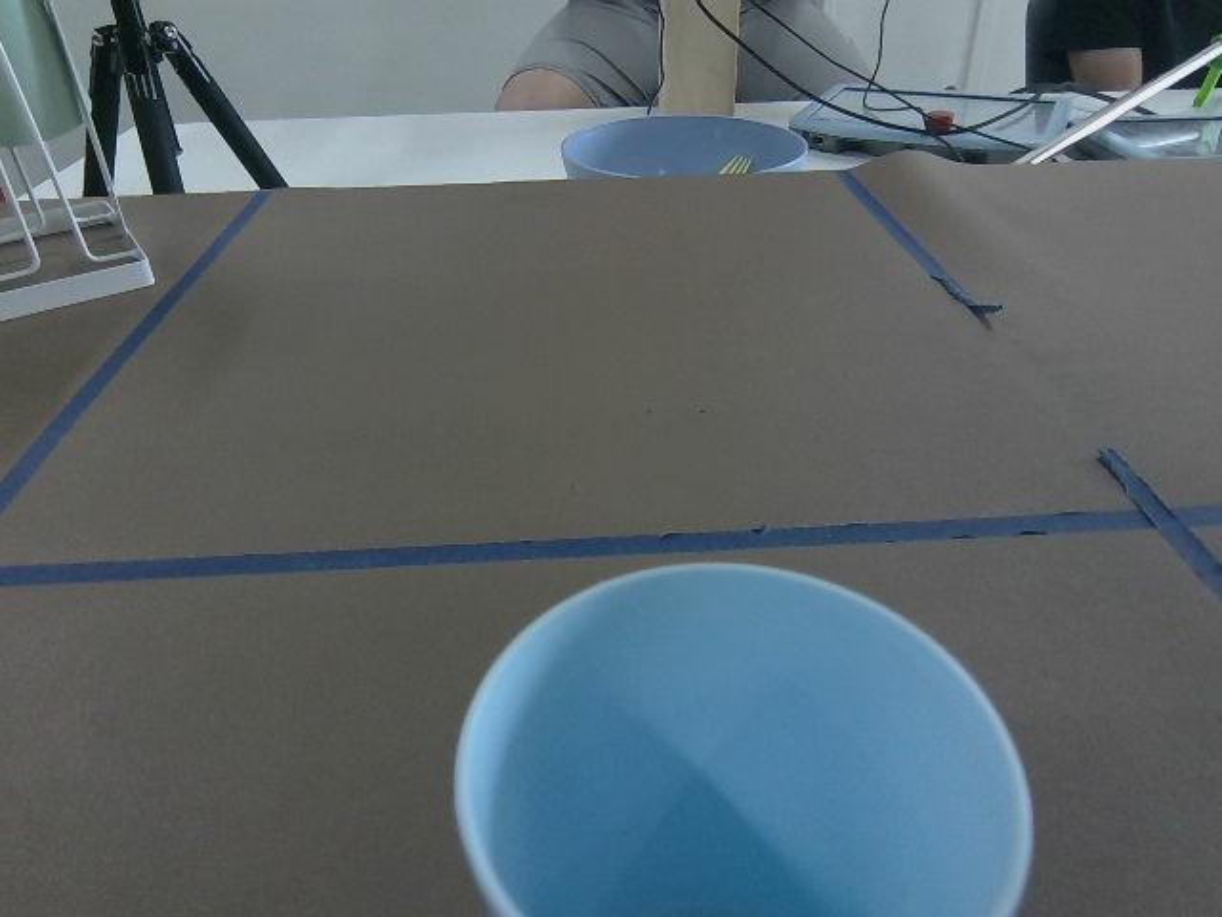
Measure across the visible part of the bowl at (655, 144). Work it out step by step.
True size ≈ 19.7 cm
Edges: (562, 149), (804, 140)
Apparent size = √((804 - 562)² + (149 - 140)²) = 242 px
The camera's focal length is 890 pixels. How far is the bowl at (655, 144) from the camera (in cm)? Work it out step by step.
Distance = focal length · true size / apparent size = 890 · 19.7 / 242 = 72.5 cm
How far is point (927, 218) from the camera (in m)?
0.54
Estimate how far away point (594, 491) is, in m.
0.32
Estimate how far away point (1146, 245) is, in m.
0.50
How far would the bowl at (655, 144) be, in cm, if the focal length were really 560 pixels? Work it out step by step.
Distance = focal length · true size / apparent size = 560 · 19.7 / 242 = 45.6 cm
